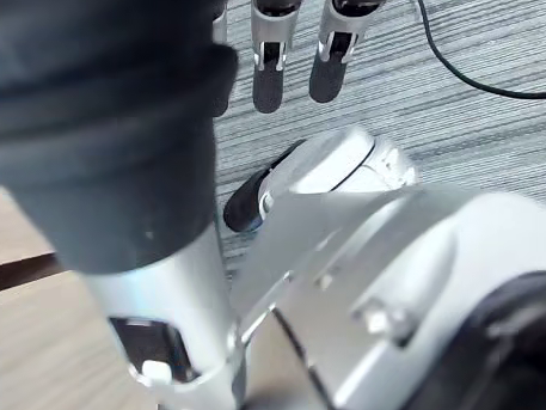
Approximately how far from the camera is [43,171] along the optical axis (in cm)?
4.3

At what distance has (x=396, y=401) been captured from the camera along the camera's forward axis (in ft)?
0.258

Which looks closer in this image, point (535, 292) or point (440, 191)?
point (535, 292)

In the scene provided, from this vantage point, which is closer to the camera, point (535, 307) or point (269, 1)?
point (535, 307)

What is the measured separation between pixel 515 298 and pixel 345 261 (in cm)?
4.0

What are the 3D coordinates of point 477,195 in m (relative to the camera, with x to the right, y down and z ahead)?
(0.053, -0.003, 0.104)

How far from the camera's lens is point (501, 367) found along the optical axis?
0.250 ft

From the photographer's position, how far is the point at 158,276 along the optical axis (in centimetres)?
6.0

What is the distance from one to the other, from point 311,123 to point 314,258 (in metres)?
0.459

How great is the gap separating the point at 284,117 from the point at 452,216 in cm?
49.6

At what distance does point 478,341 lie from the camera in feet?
0.265

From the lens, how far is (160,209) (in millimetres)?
53

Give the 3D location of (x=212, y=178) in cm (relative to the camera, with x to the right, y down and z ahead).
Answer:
(-1.1, -0.5, 6.3)

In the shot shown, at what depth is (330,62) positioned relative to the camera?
0.604 ft

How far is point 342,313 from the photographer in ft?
0.317

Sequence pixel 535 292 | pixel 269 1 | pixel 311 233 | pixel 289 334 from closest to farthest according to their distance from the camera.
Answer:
pixel 535 292, pixel 289 334, pixel 269 1, pixel 311 233

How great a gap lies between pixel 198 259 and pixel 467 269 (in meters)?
0.063

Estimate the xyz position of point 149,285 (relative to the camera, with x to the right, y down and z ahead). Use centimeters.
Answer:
(-2.1, 1.4, 6.0)

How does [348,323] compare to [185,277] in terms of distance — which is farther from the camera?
[348,323]

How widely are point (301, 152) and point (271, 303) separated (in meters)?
0.271

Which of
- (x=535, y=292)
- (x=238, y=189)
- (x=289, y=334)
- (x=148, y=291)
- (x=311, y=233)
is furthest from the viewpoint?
(x=238, y=189)

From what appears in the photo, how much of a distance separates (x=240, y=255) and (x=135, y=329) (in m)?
0.526

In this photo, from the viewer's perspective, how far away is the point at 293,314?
114 millimetres
